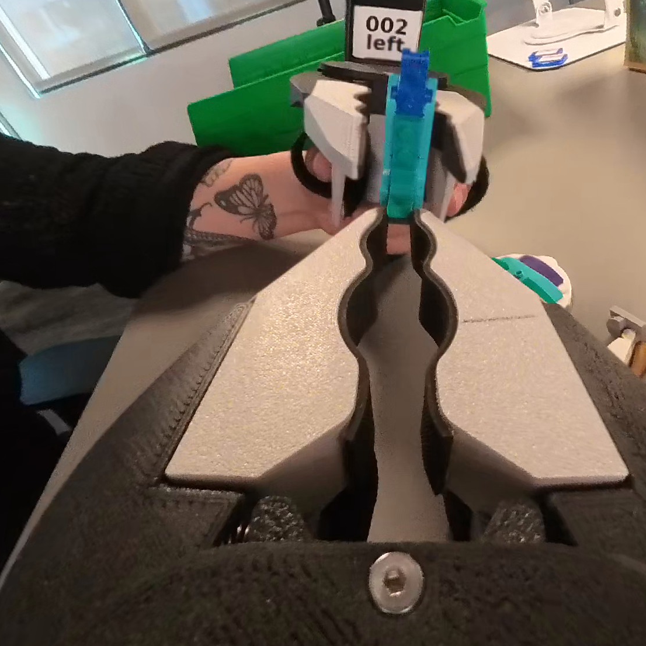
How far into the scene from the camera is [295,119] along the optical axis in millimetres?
430

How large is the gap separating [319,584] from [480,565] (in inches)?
0.69

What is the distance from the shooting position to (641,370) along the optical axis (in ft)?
0.591

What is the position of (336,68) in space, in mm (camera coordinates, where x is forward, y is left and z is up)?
(230, -8, 134)

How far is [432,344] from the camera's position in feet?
0.801

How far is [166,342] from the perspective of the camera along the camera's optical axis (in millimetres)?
343

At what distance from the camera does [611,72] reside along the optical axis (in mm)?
396

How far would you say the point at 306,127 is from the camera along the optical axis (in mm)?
191

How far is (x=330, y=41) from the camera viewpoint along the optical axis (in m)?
0.544

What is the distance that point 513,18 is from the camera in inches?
94.12

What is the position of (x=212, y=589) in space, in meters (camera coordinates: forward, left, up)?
(0.057, 0.011, -0.027)

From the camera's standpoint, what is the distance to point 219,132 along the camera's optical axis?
43.6cm

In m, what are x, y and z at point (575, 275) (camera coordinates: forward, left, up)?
(0.235, -0.138, 0.027)
